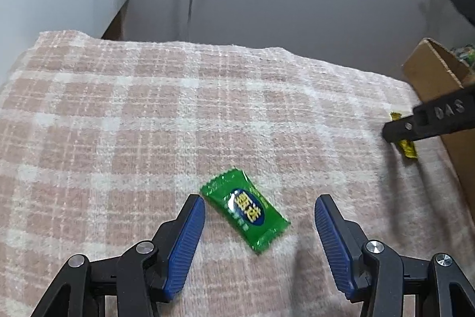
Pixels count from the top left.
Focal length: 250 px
The green candy is the target. Does the cardboard box located at (432,69) need to go farther from the camera or closer to it to reach it? Answer with one word. -> closer
Relative position in the image: is the cardboard box located at (432,69) right or left of the green candy? -> right
With the green candy as the reference, is the cardboard box located at (432,69) down or up on screen? -> up
